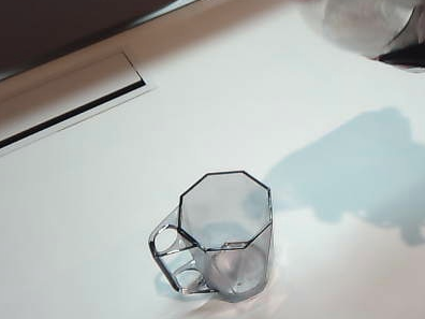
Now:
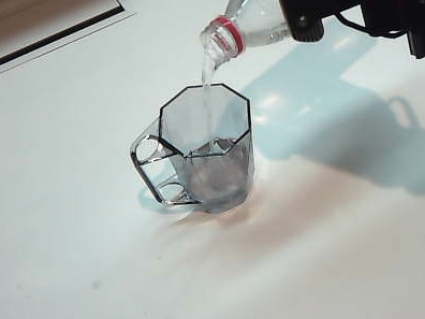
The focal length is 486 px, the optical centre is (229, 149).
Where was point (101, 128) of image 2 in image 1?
[118, 206]
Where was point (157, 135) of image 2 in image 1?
[176, 225]
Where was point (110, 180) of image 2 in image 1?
[125, 263]
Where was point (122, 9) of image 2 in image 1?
[144, 83]
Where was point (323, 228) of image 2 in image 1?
out of view
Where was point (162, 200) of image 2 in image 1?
[179, 288]
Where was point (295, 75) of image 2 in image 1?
[313, 154]
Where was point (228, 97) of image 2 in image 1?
[248, 185]
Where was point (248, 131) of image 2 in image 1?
[268, 221]
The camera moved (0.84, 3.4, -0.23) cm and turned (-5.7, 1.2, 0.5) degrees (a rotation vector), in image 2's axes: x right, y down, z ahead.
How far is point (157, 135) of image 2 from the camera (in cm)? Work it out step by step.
Same point in image 1: (176, 225)
Lens distortion: small
Corrected for the turn = (176, 225) rotated by (5.7, -1.2, -0.5) degrees = (167, 177)
Disparity in y = 177 - 135 = 42 px
Pixels from centre = 177 - 149 = 28 px
Depth = (focal length * move down - pixels from centre * move ahead) / disparity = (486 * 3.4 - 28 * (-0.23)) / 42 = (1652.4 - (-6.44)) / 42 = 1658.84 / 42 = 39.5 cm
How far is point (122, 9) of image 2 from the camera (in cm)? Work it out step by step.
Same point in image 1: (144, 83)
Lens distortion: small
Corrected for the turn = (144, 83) rotated by (5.7, -1.2, -0.5) degrees = (131, 33)
Disparity in y = 33 - 9 = 24 px
Pixels from centre = 33 - 149 = -116 px
Depth = (focal length * move down - pixels from centre * move ahead) / disparity = (486 * 3.4 - (-116) * (-0.23)) / 24 = (1652.4 - 26.68) / 24 = 1625.72 / 24 = 67.7 cm
